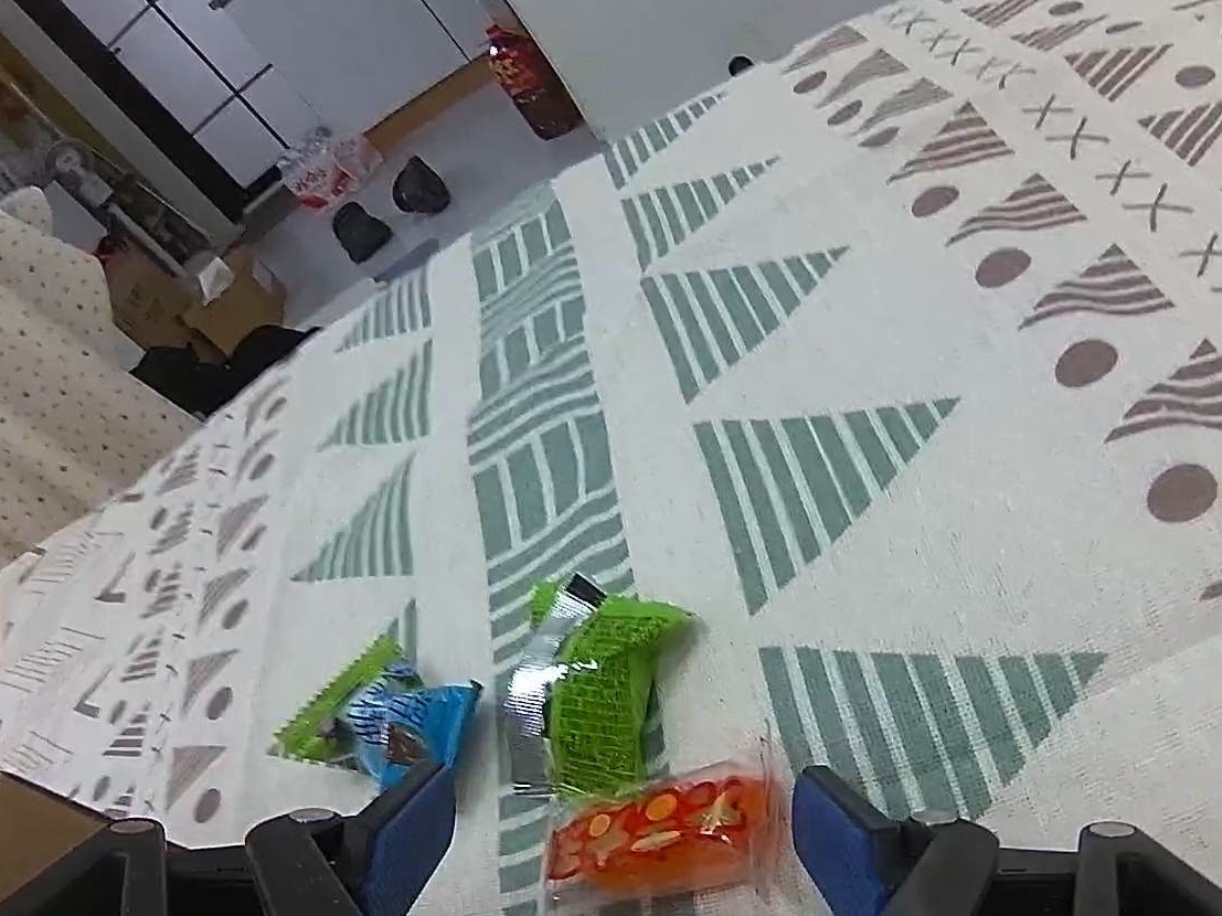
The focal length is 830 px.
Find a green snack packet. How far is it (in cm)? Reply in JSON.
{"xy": [598, 701], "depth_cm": 18.6}
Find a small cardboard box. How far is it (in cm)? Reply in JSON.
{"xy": [255, 297], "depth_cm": 174.6}
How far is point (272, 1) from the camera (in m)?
1.81
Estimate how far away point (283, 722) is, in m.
0.28
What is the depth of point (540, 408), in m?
0.29
